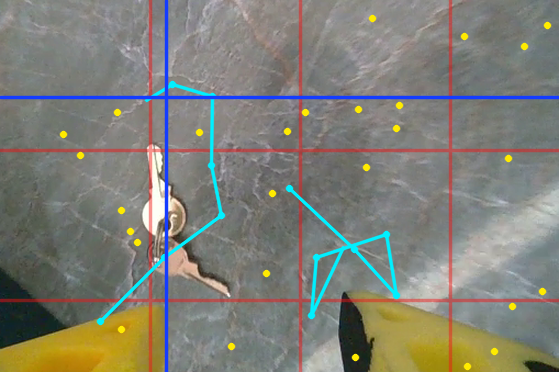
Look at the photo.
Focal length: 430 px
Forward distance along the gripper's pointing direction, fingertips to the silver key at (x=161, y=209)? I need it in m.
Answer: 0.050
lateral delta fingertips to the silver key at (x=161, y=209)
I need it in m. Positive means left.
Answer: 0.030
